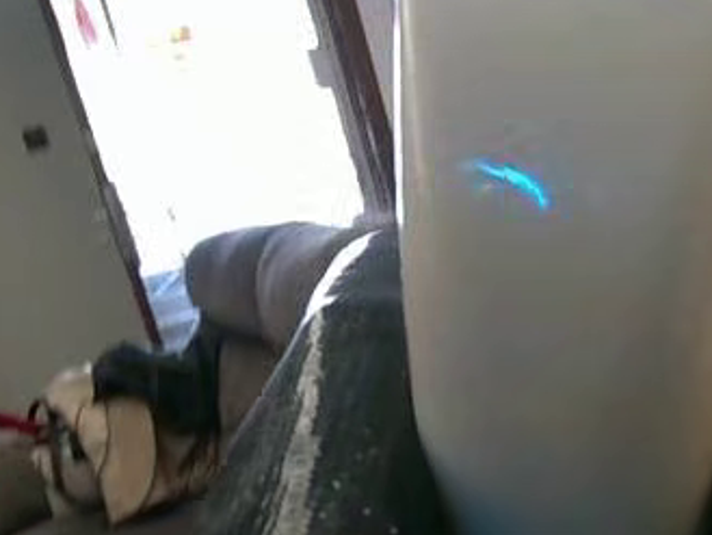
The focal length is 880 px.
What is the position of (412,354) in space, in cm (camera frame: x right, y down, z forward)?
(0.4, 0.6, 5.9)

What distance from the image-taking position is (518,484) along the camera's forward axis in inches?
2.24

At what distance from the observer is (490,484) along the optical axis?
57mm

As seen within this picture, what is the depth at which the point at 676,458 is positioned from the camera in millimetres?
55

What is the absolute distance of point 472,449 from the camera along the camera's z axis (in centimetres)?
5.7

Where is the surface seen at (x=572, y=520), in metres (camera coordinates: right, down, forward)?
(0.014, 0.017, 0.057)

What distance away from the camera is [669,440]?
5.4 centimetres

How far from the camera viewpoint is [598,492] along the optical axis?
0.056 metres

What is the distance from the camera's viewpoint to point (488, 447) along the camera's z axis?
56 mm

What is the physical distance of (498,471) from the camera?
5.7cm

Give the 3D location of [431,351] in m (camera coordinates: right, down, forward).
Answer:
(0.005, 0.005, 0.056)

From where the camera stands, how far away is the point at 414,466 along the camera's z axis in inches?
2.30
